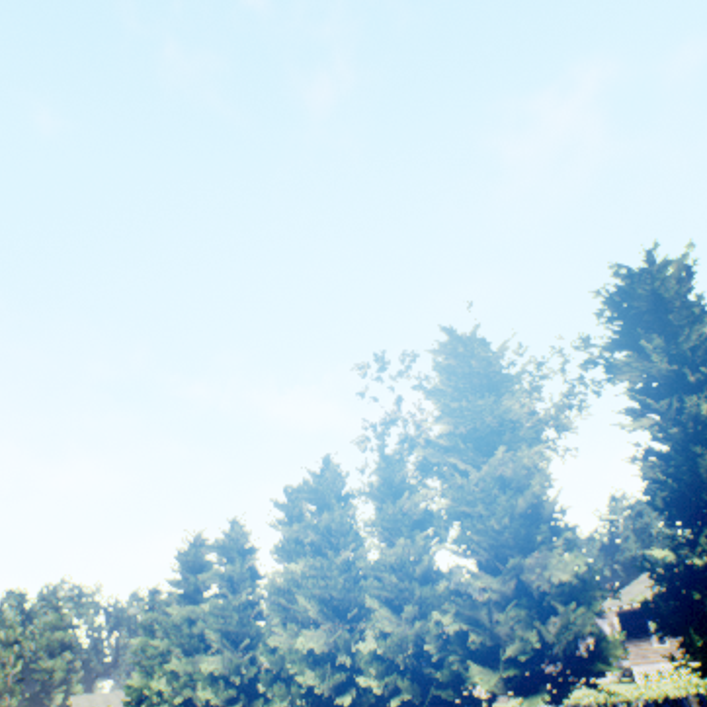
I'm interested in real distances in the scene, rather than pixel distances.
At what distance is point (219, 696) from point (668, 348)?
29864 mm

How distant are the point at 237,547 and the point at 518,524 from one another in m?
23.4

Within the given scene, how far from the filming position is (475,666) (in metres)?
18.0

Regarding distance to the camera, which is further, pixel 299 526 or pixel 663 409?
pixel 299 526

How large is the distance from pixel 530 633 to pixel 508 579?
2.01m

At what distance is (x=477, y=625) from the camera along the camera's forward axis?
1821cm

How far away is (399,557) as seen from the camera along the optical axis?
2392 cm

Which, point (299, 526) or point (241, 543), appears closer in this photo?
point (299, 526)

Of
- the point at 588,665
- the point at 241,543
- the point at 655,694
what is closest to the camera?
the point at 588,665

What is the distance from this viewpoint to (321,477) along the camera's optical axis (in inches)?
1187

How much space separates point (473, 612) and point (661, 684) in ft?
76.6

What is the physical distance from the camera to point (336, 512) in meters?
28.6

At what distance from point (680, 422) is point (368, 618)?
1710cm

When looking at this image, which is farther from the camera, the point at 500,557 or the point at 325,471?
the point at 325,471

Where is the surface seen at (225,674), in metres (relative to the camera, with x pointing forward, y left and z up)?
(34.67, 7.38, -18.60)

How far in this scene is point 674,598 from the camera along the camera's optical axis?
14.0 metres

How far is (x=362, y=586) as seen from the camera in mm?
27221

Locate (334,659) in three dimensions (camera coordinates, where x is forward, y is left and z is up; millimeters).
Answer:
(26010, 828, -13201)

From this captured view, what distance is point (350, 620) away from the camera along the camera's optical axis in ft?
88.8

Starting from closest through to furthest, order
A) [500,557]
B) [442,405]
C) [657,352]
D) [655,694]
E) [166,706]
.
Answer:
[657,352]
[500,557]
[442,405]
[655,694]
[166,706]

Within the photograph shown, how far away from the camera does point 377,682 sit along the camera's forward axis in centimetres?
2223

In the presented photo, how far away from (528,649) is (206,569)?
33.2m

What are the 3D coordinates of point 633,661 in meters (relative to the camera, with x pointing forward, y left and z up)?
(38.22, -17.27, -19.26)
